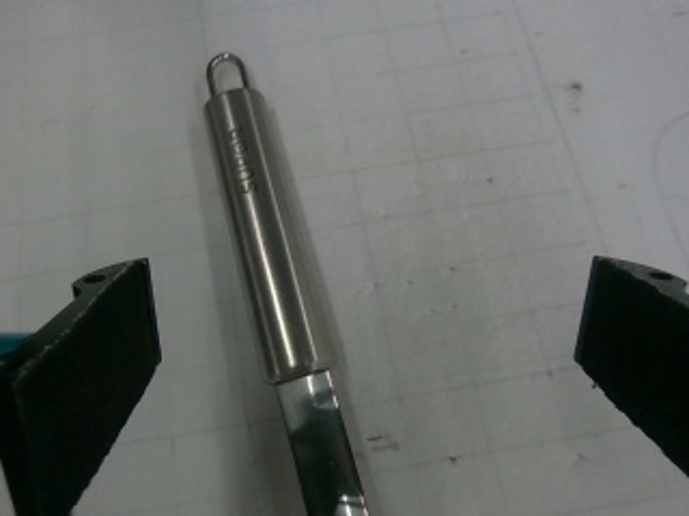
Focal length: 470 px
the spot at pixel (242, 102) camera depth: 15.6cm
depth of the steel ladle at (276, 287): 14.1cm
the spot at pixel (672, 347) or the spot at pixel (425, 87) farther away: the spot at pixel (425, 87)
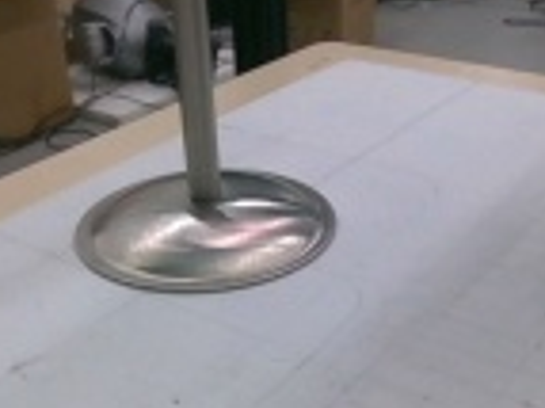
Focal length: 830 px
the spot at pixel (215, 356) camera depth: 36.6cm
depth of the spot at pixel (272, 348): 37.1cm
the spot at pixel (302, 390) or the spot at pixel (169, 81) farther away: the spot at pixel (169, 81)
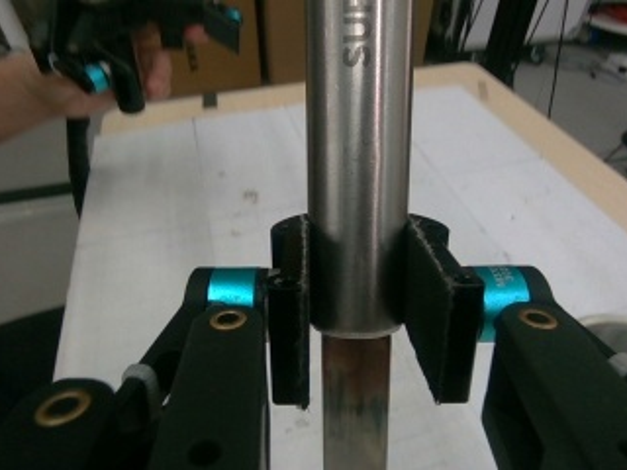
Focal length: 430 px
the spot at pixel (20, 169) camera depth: 159.2cm
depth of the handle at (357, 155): 8.7cm
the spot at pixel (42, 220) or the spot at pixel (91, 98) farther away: the spot at pixel (42, 220)
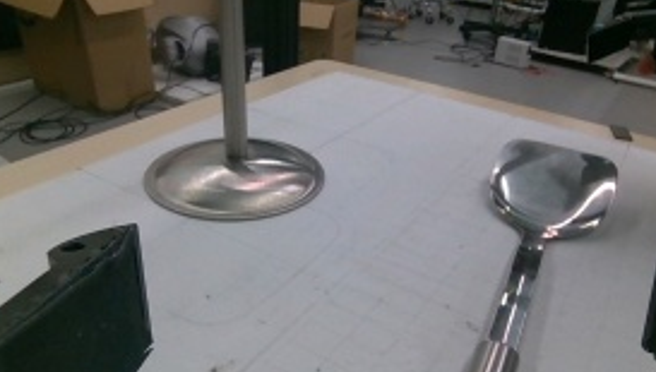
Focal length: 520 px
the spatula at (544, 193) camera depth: 42.4cm
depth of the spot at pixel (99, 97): 216.3cm
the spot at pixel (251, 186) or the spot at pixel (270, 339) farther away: the spot at pixel (251, 186)
